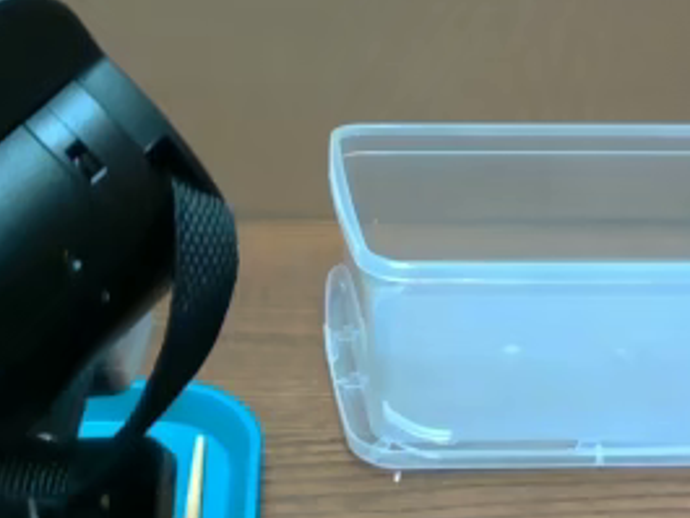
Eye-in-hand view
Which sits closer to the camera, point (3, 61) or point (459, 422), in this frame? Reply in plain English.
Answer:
In this photo, of point (3, 61) and point (459, 422), the one closer to the camera is point (3, 61).
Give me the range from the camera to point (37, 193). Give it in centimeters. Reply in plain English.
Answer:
Point (37, 193) has a depth from the camera of 13.4 cm.
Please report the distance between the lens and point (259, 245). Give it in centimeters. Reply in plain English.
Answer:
Point (259, 245) appears at a camera distance of 59.9 cm.
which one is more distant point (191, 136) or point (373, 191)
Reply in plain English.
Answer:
In terms of distance to the camera, between point (191, 136) and point (373, 191) the larger belongs to point (191, 136).
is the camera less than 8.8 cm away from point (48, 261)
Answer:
No
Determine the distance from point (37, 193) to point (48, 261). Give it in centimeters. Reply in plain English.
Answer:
The distance from point (37, 193) to point (48, 261) is 1.1 cm.
